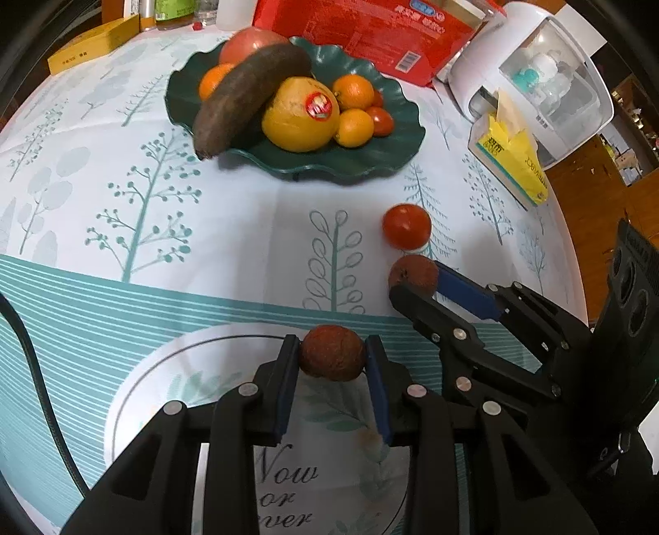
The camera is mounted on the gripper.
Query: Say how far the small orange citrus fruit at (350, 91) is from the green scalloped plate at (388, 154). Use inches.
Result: about 2.7 inches
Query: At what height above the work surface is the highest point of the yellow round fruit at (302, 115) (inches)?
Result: about 2.2 inches
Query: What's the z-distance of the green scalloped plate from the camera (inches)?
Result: about 7.4 inches
